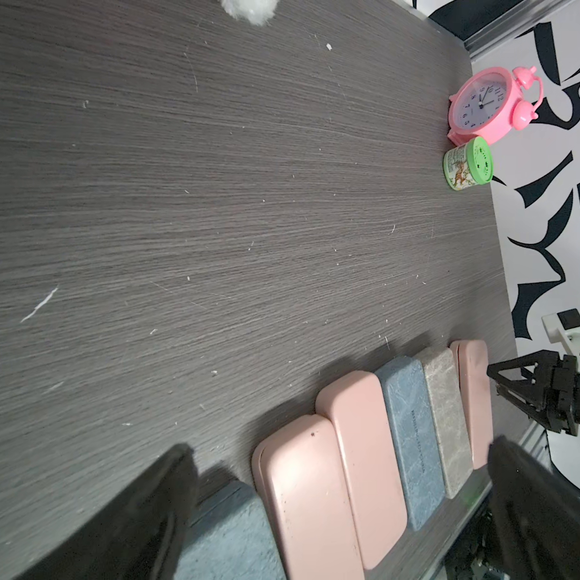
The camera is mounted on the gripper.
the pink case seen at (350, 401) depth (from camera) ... 303 mm
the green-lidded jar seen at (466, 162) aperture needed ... 77 mm
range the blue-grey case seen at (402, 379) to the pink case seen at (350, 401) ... 77 mm
